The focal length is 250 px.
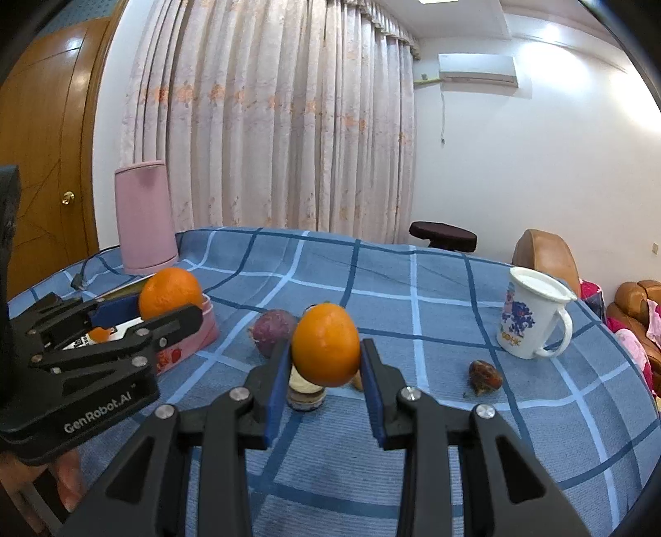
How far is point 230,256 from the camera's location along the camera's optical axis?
1.589 feet

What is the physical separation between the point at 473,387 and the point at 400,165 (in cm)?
236.4

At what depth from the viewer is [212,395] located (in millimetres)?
193

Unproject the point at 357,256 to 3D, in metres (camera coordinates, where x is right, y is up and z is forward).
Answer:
(0.061, 0.047, 0.446)

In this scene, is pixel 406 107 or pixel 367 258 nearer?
pixel 367 258

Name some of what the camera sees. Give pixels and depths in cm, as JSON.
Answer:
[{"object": "purple round fruit", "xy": [271, 331], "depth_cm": 23.0}, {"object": "brown fruit", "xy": [484, 377], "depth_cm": 18.9}, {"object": "white mug", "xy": [531, 318], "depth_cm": 22.1}, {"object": "small jar", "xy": [305, 395], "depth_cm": 18.1}, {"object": "tin", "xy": [194, 343], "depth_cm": 24.2}]

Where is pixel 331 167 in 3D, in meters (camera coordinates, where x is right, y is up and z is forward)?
(0.059, 0.763, 1.560)

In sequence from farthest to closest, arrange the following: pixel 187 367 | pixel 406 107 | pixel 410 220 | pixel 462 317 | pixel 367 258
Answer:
pixel 410 220, pixel 406 107, pixel 367 258, pixel 462 317, pixel 187 367

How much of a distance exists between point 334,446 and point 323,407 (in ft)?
0.135

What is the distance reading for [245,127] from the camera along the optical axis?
111.7 centimetres

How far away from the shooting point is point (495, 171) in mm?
1822

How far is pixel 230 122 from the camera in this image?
1.023 metres

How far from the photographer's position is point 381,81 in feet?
5.325

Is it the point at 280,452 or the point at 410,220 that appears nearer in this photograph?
the point at 280,452

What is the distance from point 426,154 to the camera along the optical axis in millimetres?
2208

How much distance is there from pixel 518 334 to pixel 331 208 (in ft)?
5.167

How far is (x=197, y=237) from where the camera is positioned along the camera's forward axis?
0.525 meters

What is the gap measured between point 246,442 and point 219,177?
123.5 cm
